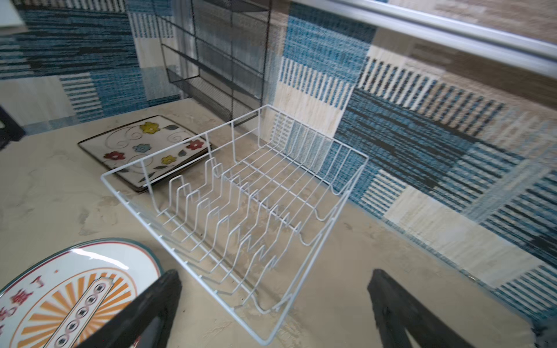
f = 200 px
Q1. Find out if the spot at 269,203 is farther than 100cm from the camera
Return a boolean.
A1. False

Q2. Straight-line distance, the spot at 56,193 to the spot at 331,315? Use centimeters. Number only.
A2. 58

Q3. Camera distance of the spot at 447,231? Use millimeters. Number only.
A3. 454

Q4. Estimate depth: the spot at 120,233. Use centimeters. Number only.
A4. 36

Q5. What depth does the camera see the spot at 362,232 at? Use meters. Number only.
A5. 0.47

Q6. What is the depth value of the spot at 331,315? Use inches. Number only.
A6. 13

